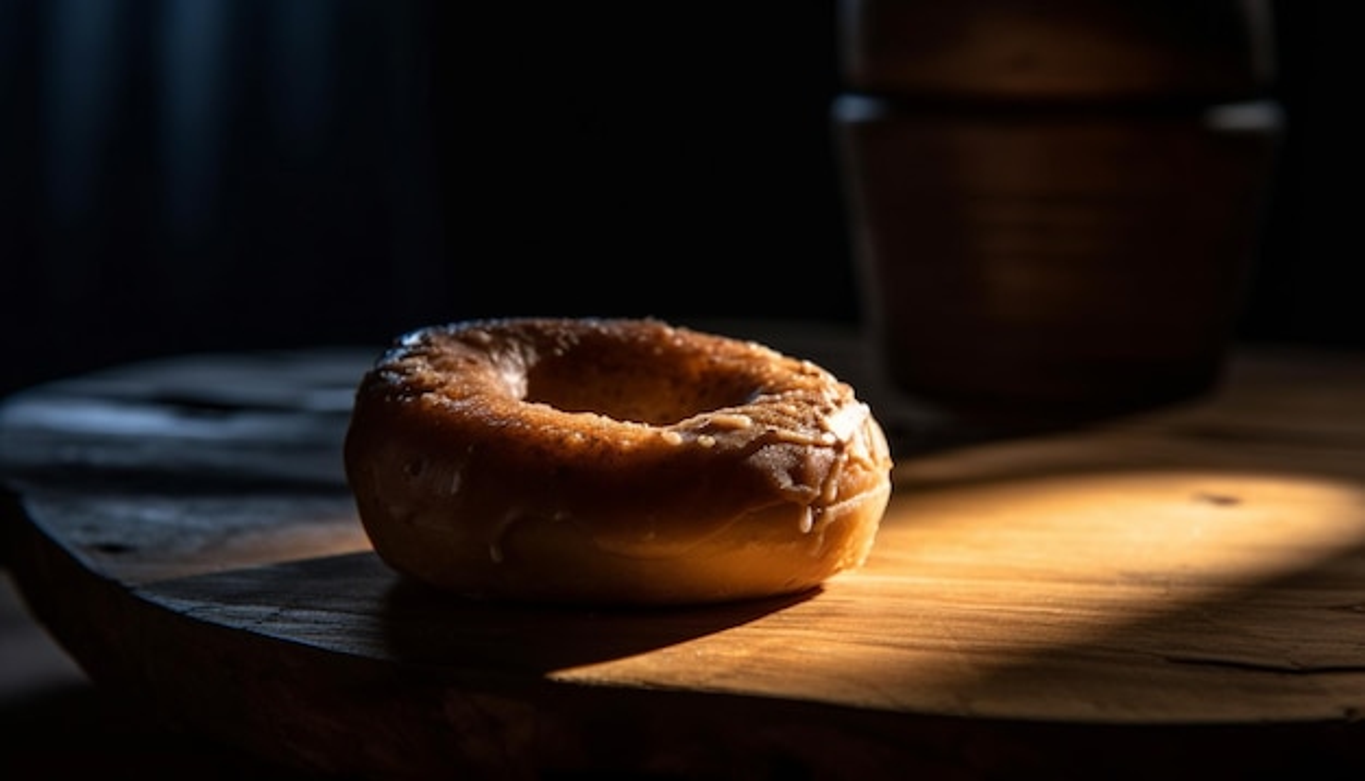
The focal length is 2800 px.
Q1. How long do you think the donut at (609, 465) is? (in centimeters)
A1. The overall length of the donut at (609, 465) works out to 9.5cm.

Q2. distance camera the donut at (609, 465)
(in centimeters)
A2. From the look of it, the donut at (609, 465) is 47.6cm from the camera.

